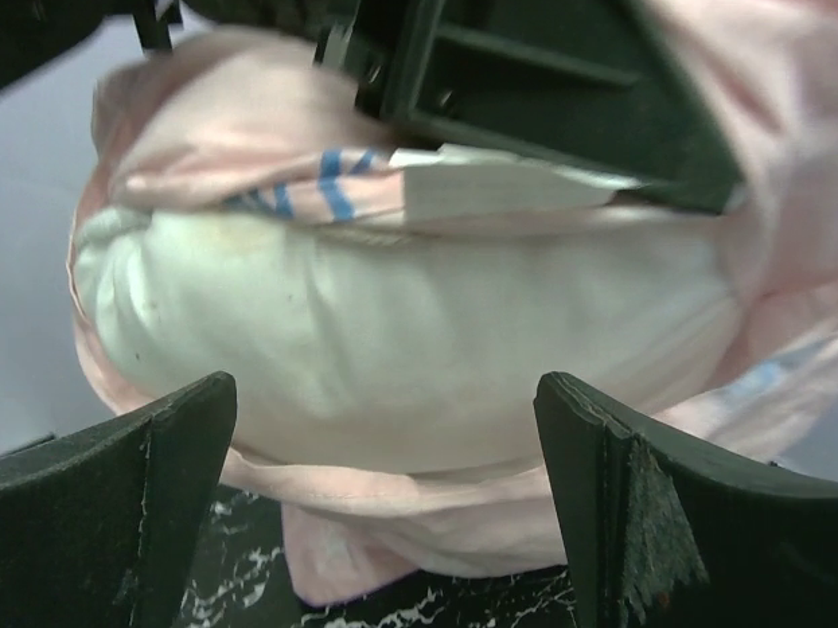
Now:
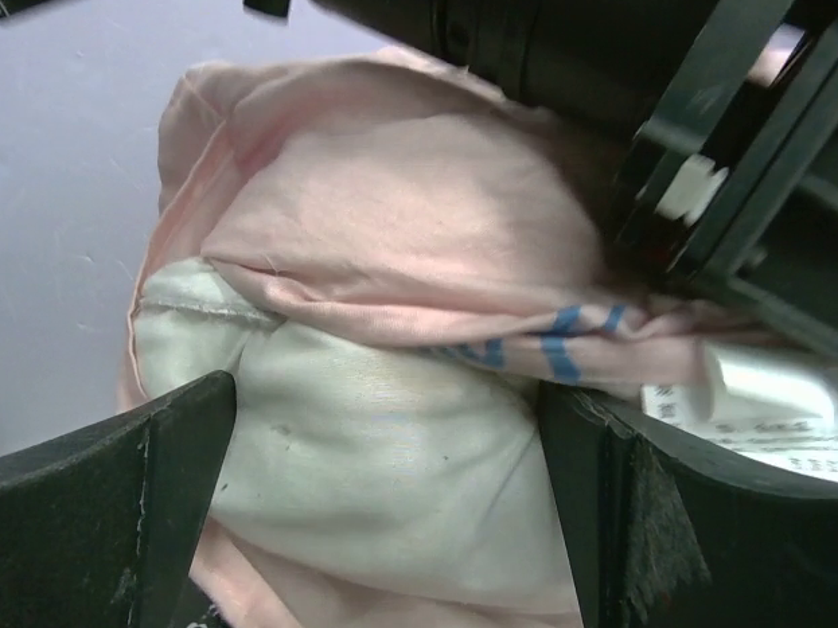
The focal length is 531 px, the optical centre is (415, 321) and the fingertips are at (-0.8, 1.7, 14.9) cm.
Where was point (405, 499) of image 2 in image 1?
[267, 337]
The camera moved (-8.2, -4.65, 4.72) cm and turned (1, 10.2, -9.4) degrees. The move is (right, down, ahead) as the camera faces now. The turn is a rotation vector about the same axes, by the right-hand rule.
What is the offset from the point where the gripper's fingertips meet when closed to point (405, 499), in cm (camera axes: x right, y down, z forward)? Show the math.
Match in image 1: (267, 337)
Lens distortion: small
Corrected for the turn = (267, 337) rotated by (-1, -10.2, 9.4) degrees = (157, 313)
Parallax in x = 157 − 405 = -248 px
Pixels from centre = 157 − 415 = -258 px
Depth = (focal length × move right − pixels from centre × move ahead) ÷ parallax = (531 × (-8.2) − (-258) × 4.72) ÷ (-248) = (-4354.2 − (-1217.76)) ÷ (-248) = -3136.44 ÷ (-248) = 12.6 cm
Right of the camera = (x − centre x) × depth ÷ focal length = (405 − 415) × 12.6 ÷ 531 = -0.2 cm
Down from the camera = (y − centre y) × depth ÷ focal length = (499 − 321) × 12.6 ÷ 531 = 4.2 cm
Offset = (right, down, depth) − fingertips = (-0.2, 4.2, 12.6) − (-0.8, 1.7, 14.9) = (0.6, 2.5, -2.3) cm
Would closing now pinch that exact spot? maybe
